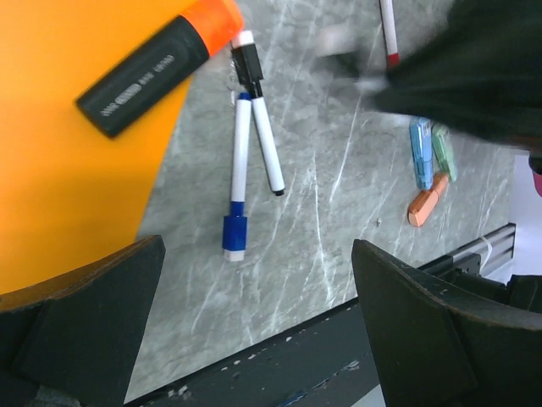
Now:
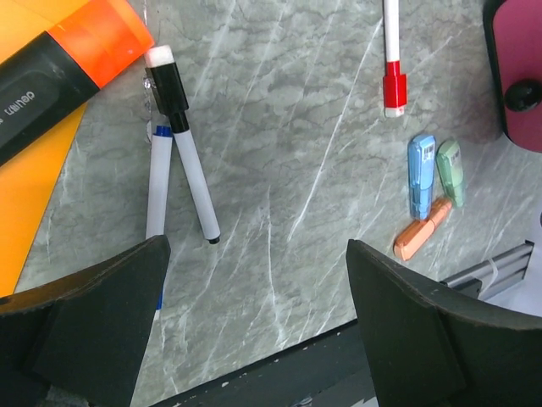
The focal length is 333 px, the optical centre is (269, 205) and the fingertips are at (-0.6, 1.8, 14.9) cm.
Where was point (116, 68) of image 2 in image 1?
[221, 42]
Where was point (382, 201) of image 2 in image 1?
[395, 172]
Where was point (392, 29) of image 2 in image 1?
[390, 30]
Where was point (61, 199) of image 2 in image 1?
[173, 150]
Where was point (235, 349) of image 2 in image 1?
[295, 304]
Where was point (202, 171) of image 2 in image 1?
[271, 132]
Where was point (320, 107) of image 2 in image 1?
[346, 88]
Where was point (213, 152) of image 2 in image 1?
[275, 119]
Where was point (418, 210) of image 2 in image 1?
[424, 181]
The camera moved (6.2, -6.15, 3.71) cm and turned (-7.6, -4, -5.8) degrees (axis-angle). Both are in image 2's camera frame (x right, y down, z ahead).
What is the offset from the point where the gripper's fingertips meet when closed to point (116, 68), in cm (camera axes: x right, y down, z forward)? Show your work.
Same point in image 1: (221, 42)
Lens distortion: small
With the camera's turn undone = (221, 42) rotated by (7.6, 4, 5.8) degrees = (262, -19)
Shift in x = 262 - 116 = 146 px
Pixels from centre = 262 - 269 = -7 px
Depth = (focal length * move right - pixels from centre * move ahead) / shift = (333 * 6.2 - (-7) * 3.71) / 146 = (2064.6 - (-25.97)) / 146 = 2090.57 / 146 = 14.3 cm
Right of the camera: about -6.7 cm
Down from the camera: about -6.0 cm
Offset = (right, down, depth) - fingertips = (-6.7, -6.0, 14.3) - (-0.6, 1.8, 14.9) = (-6.1, -7.8, -0.6) cm
Is that point where the fingertips would close? no
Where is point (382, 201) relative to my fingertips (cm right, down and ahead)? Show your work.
Same point in image 1: (395, 172)
Lens distortion: small
With the camera's turn undone = (395, 172) rotated by (7.6, 4, 5.8) degrees = (430, 140)
Shift in y = 140 - 201 = -61 px
Pixels from centre = 140 - 205 = -65 px
Depth = (focal length * move down - pixels from centre * move ahead) / shift = (333 * (-6.15) - (-65) * 3.71) / (-61) = (-2047.95 - (-241.15)) / (-61) = -1806.8 / (-61) = 29.6 cm
Right of the camera = (x - centre x) * depth / focal length = (382 - 269) * 29.6 / 333 = 10.0 cm
Down from the camera = (y - centre y) * depth / focal length = (201 - 205) * 29.6 / 333 = -0.4 cm
Offset = (right, down, depth) - fingertips = (10.0, -0.4, 29.6) - (-0.6, 1.8, 14.9) = (10.6, -2.2, 14.7) cm
Is that point where the fingertips would close? no
